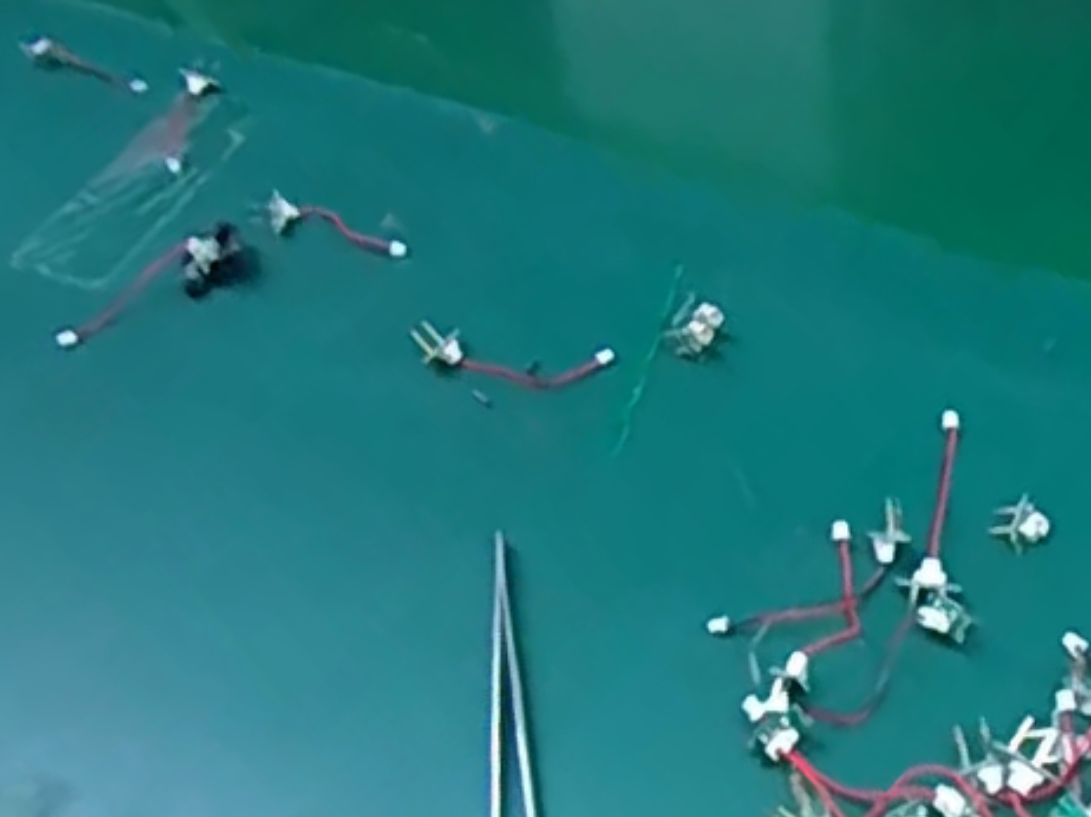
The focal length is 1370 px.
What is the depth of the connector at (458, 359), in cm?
41.8
